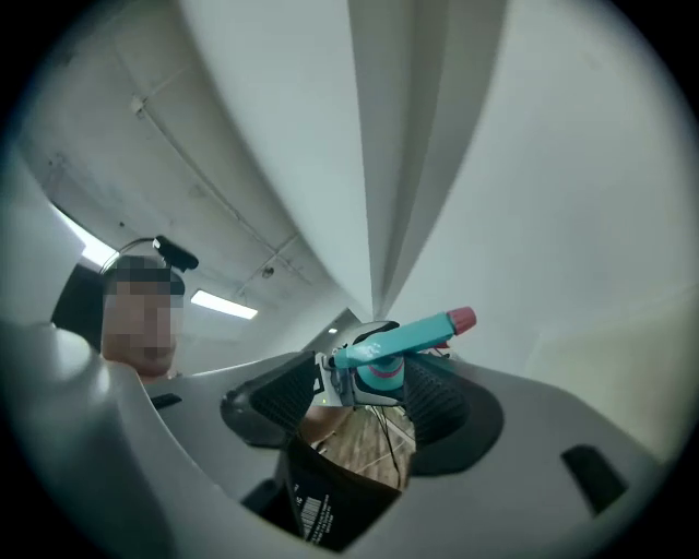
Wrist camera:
**Question:** Please identify which of pixel column 447, row 352 and pixel column 233, row 263 is nearest the camera.
**Answer:** Pixel column 447, row 352.

**Question:** Who's closer to the camera, pixel column 236, row 202 or pixel column 493, row 203?
**Answer:** Pixel column 493, row 203.

**Question:** is pixel column 353, row 123 closer than 0.38 m to the camera
**Answer:** Yep.

**Question:** Quick one: depth of pixel column 272, row 235?
**Answer:** 2.06 m.

**Question:** Quick one: depth of pixel column 253, row 162?
**Answer:** 1.14 m.

**Question:** How distant is pixel column 353, row 123 from pixel column 447, row 352?
**Answer:** 1.69 m.

